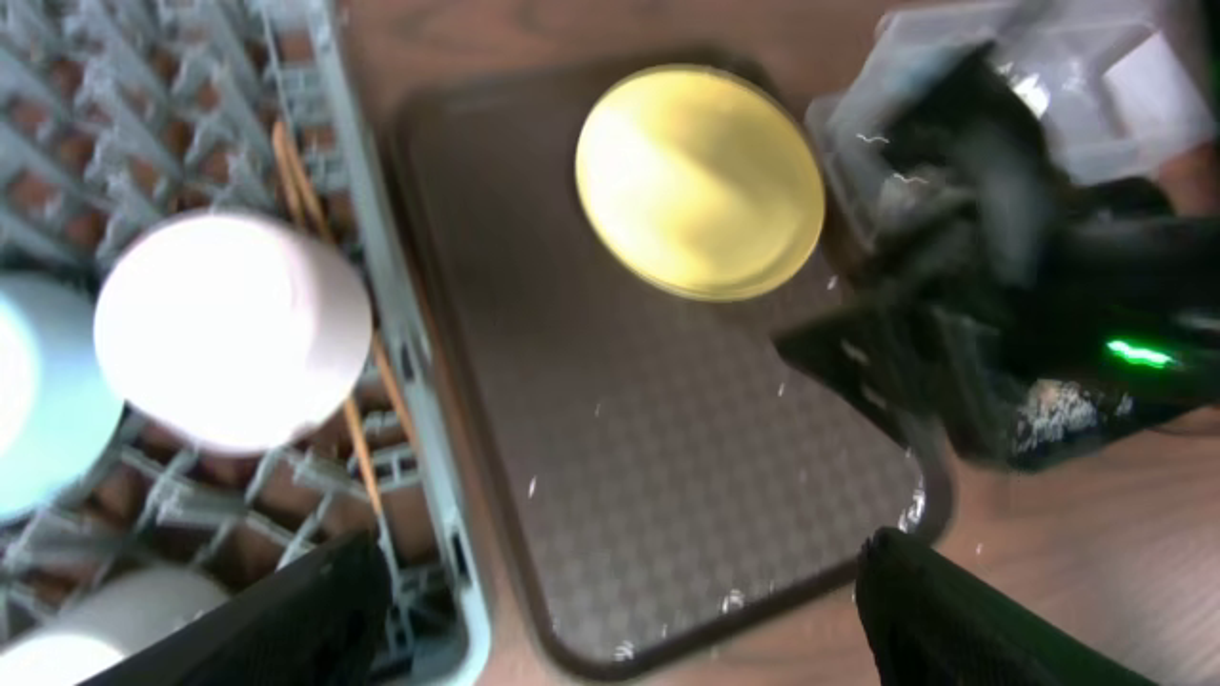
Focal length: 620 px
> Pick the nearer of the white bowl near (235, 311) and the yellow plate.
the white bowl
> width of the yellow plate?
188 mm
